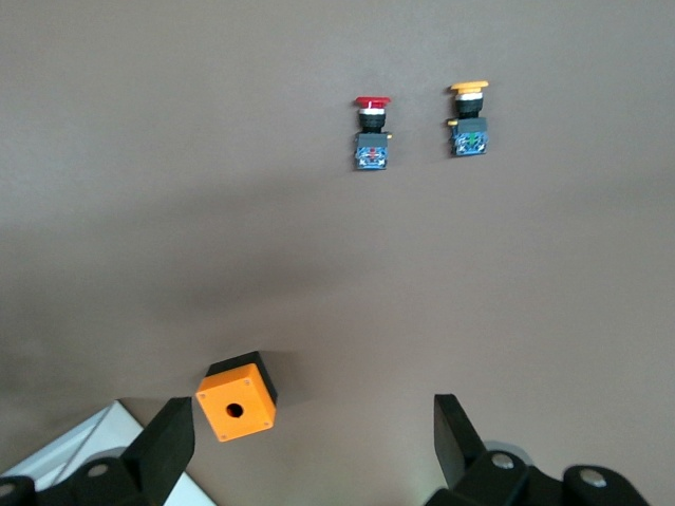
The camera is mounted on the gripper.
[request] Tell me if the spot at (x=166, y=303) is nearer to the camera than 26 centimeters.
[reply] no
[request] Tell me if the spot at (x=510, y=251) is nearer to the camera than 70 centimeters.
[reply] yes
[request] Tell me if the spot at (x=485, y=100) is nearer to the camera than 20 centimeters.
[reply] no
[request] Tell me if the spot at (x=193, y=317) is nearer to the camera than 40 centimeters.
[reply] no
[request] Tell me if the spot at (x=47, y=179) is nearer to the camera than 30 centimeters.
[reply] no
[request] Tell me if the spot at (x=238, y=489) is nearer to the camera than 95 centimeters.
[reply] yes
